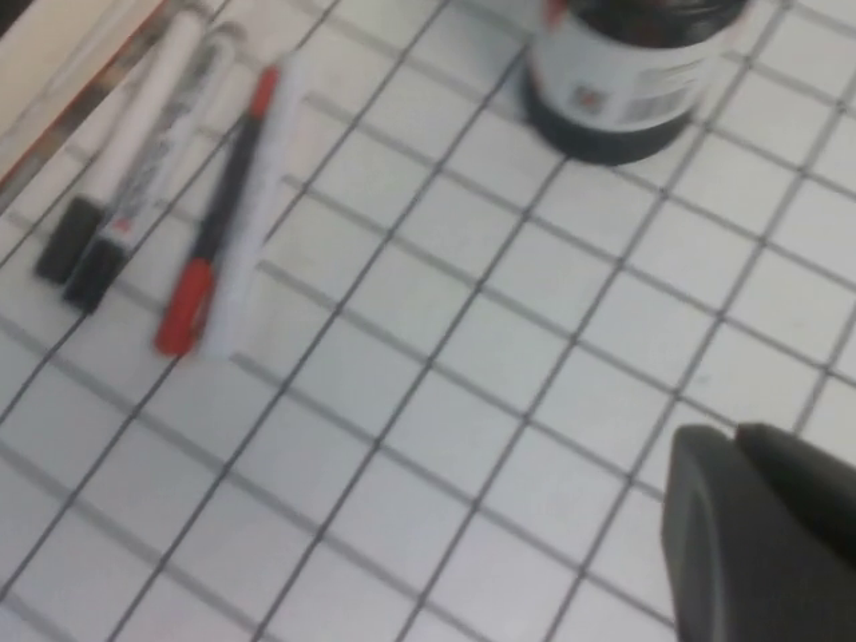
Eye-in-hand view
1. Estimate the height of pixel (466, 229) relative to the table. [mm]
0 millimeters.
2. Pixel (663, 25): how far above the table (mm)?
91 millimeters.
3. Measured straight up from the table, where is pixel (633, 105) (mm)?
44 millimeters.
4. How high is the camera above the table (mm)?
331 millimeters.
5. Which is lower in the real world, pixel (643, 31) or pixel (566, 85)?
Pixel (566, 85).
